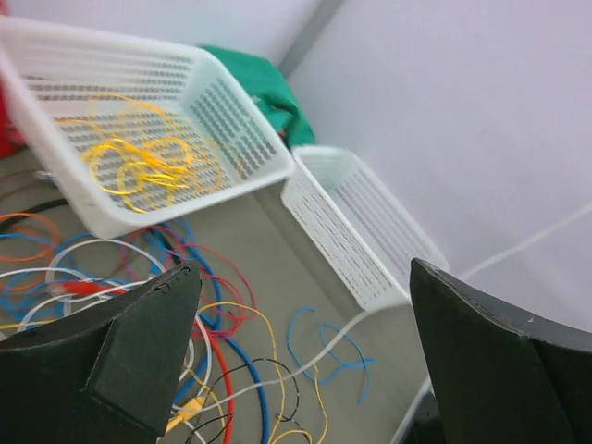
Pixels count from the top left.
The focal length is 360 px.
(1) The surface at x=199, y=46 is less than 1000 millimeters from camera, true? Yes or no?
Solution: yes
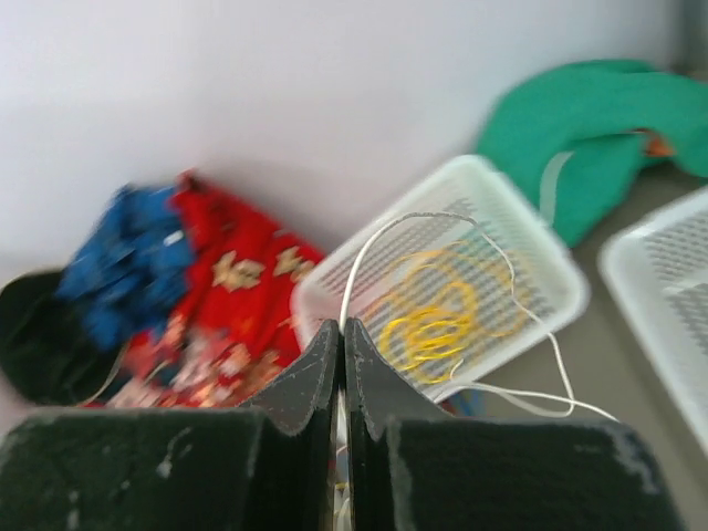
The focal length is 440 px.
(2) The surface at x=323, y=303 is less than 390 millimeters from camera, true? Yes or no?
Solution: no
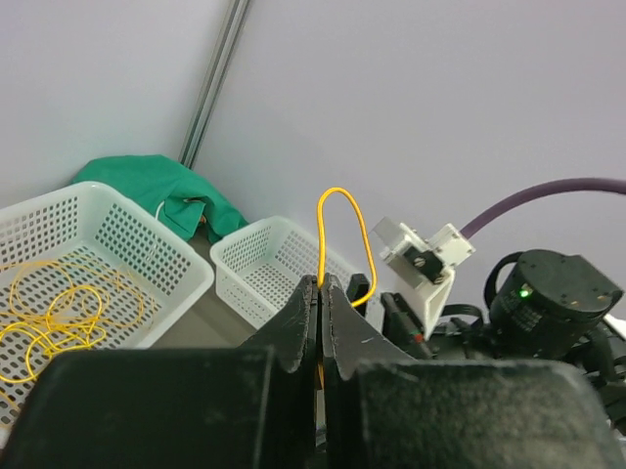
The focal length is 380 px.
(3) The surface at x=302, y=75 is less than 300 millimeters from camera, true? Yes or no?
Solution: no
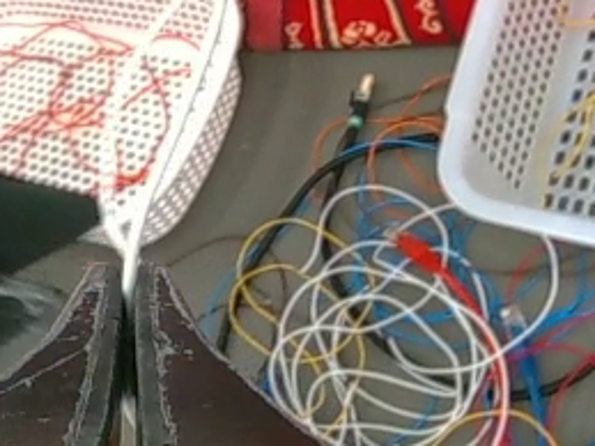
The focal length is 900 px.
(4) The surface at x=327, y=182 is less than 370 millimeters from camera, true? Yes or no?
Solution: no
